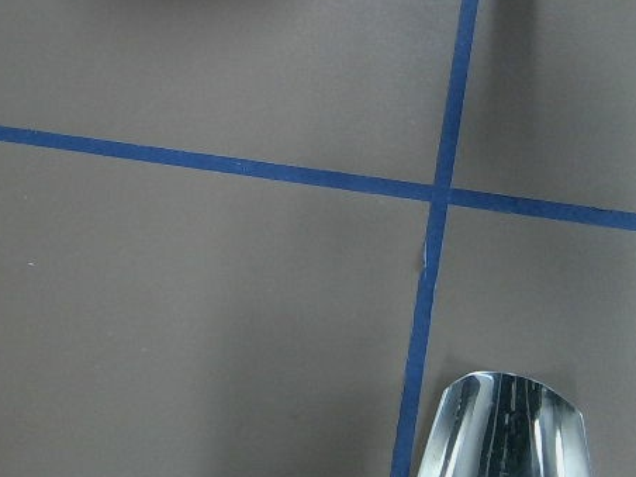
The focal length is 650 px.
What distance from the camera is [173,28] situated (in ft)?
1.372

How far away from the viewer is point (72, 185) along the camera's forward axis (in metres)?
0.411

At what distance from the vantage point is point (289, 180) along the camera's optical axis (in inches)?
15.49

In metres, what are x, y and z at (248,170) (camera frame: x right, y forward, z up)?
(-0.043, 0.398, 0.041)

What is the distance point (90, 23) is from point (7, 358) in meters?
0.220

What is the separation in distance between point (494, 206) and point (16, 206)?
0.973 ft

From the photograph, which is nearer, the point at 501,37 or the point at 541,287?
the point at 541,287

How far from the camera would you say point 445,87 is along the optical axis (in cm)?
38.9

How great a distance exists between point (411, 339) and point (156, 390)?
0.496ft

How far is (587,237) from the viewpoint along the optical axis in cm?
36.7

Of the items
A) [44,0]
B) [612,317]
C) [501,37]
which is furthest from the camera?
[44,0]

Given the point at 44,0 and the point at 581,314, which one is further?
the point at 44,0

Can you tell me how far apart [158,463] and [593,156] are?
1.004ft

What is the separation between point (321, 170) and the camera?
0.392 meters

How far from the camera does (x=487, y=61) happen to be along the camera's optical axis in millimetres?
389

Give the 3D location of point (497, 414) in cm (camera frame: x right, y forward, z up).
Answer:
(9.5, 34.9, -9.3)

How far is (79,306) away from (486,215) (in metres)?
0.249

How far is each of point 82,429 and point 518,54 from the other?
1.122 ft

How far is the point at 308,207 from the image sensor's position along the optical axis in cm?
39.0

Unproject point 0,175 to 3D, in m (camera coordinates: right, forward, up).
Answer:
(-0.204, 0.418, 0.041)

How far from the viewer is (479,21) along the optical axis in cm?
39.3

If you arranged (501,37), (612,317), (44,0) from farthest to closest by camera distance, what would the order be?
(44,0), (501,37), (612,317)

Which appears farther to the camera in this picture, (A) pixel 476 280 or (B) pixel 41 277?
(B) pixel 41 277
